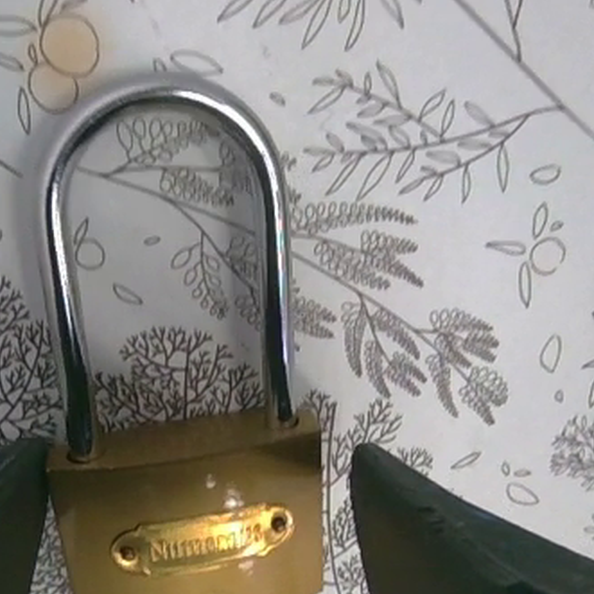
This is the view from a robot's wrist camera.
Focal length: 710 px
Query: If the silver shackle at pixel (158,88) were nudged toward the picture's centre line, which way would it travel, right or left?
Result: right
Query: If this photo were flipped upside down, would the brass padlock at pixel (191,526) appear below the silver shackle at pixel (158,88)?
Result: no
